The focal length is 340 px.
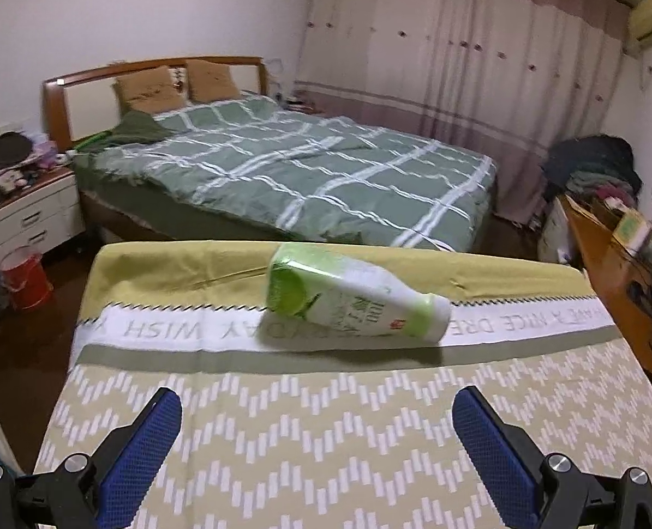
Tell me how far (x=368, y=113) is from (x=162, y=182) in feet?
8.355

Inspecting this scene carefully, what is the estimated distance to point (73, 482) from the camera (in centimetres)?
4.8

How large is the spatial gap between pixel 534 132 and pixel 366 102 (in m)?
1.610

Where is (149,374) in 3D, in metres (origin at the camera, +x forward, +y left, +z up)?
(0.218, 0.133, -0.080)

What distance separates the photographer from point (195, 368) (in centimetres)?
23.1

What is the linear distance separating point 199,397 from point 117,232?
1.467 meters

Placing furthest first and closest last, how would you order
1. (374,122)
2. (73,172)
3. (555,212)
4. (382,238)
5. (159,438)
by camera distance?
(374,122)
(555,212)
(73,172)
(382,238)
(159,438)

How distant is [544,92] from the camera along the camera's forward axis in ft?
7.128

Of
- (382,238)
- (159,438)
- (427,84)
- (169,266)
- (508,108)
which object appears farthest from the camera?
(427,84)

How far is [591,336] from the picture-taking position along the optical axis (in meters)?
0.315

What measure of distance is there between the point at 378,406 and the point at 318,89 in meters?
3.559

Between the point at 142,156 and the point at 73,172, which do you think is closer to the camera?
the point at 142,156

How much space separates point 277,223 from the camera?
876mm

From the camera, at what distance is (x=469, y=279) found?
35.3 centimetres

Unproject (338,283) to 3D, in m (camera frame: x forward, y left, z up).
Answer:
(0.256, -0.010, -0.014)

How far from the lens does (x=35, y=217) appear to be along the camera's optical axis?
4.036 feet

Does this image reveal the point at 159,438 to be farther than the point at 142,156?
No

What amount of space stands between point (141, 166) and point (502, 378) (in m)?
1.353

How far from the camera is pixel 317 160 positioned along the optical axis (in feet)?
4.378

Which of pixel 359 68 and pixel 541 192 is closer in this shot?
pixel 541 192

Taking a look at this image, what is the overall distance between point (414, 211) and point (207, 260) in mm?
762

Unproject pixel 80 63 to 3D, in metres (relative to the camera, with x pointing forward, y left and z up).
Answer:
(1.391, 1.493, 1.329)

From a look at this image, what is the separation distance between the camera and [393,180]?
1206mm
